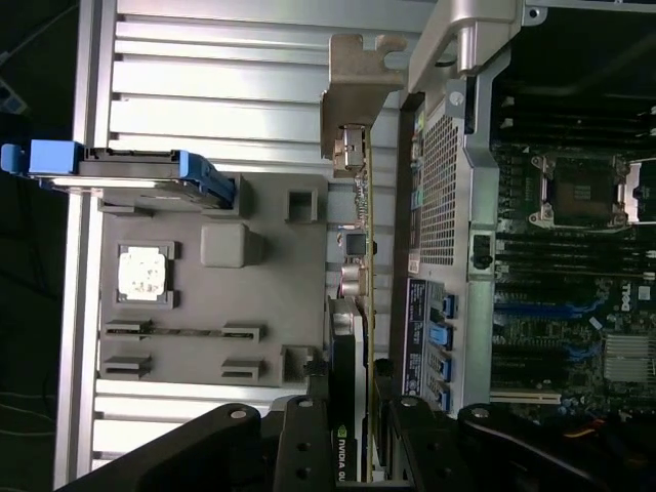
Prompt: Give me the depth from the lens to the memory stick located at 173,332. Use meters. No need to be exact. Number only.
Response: 0.38

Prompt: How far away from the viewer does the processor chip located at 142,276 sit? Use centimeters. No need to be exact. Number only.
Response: 38

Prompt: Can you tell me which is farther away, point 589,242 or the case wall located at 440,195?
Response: point 589,242

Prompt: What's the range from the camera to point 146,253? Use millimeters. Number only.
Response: 381

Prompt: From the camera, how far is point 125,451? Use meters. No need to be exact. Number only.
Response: 0.40

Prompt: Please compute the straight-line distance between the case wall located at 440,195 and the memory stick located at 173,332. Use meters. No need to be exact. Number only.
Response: 0.27

